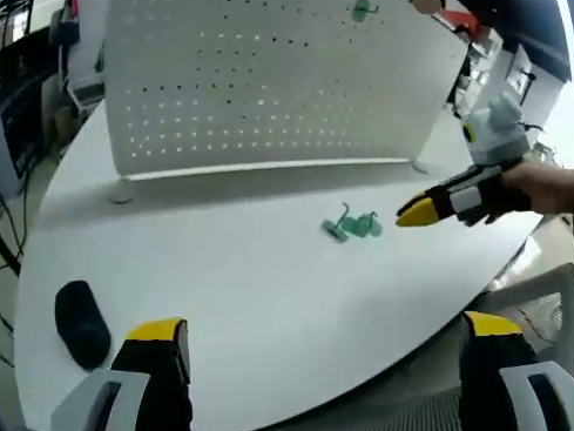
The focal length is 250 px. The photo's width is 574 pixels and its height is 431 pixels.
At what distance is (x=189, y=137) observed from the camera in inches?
14.09

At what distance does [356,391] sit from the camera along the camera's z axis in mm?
224

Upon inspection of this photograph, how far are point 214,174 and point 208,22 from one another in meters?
0.25

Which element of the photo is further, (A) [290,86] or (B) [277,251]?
(A) [290,86]

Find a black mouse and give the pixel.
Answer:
(81,322)

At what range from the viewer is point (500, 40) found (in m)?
2.54

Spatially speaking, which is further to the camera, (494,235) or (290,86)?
(494,235)

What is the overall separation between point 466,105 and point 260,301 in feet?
16.46

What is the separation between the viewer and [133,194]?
13.53 inches

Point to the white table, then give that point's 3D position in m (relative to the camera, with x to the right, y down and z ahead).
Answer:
[236,281], at (-0.060, 0.077, 0.282)

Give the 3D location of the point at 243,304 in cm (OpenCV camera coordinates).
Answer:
(-5.0, 9.8, 26.2)

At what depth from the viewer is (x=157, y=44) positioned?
9.28 inches

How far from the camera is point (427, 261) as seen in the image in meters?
0.35

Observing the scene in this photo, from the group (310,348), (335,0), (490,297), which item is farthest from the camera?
(490,297)

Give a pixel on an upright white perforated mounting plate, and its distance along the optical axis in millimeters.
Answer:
(271, 69), 326 millimeters

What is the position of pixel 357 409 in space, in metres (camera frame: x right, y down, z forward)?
(0.067, 0.215, 0.205)

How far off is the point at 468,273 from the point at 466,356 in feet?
1.23

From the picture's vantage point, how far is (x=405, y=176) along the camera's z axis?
0.55m

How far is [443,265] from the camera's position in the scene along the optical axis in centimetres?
35.0

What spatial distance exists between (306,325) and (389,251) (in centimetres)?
18.2
